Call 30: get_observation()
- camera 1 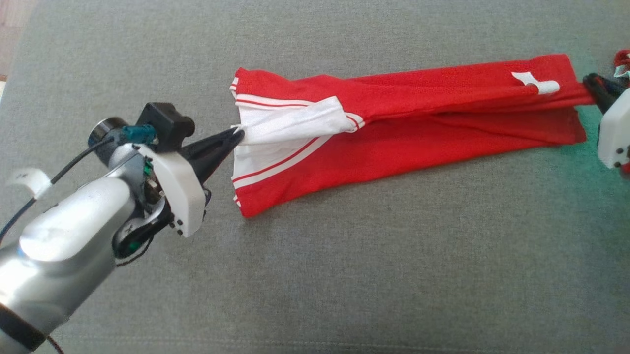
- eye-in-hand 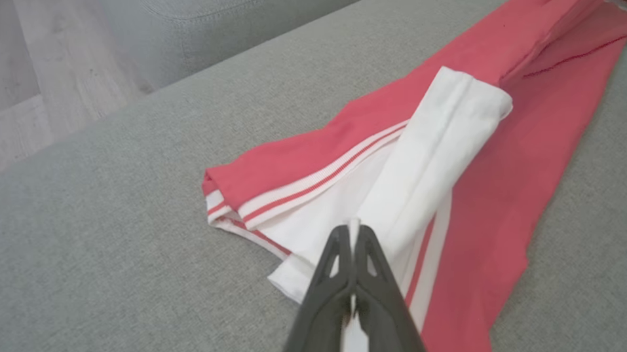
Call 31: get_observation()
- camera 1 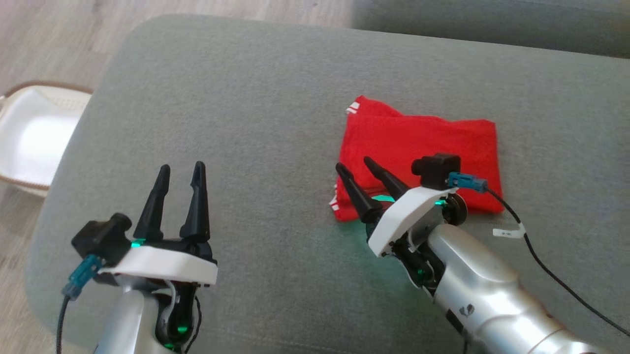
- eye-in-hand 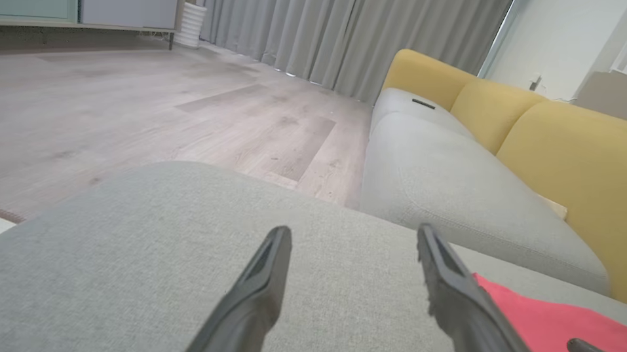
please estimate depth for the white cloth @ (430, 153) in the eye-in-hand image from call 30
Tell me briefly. Roughly 145 mm from the viewpoint.
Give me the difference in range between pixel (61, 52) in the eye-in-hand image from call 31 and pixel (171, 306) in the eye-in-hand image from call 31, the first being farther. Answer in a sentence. The gap is 1695 mm.
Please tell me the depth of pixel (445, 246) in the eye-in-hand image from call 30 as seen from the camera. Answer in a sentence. Pixel (445, 246) in the eye-in-hand image from call 30 sits about 167 mm away.
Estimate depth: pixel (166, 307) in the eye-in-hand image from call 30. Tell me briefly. About 178 mm.
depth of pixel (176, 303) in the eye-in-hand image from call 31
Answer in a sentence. I'd say 236 mm.
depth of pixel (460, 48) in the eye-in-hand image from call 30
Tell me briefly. Roughly 259 mm.
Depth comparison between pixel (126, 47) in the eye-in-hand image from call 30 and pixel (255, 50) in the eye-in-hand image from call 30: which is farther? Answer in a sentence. Pixel (126, 47) in the eye-in-hand image from call 30 is the more distant one.
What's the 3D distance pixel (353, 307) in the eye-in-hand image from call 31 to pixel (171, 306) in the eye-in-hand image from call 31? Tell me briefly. 143 mm
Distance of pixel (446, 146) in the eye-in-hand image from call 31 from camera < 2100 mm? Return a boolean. true
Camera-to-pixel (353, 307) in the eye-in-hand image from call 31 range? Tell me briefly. Looks like 270 mm.
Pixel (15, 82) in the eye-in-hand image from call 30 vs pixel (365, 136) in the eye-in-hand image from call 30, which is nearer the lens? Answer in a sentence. The nearer one is pixel (365, 136) in the eye-in-hand image from call 30.
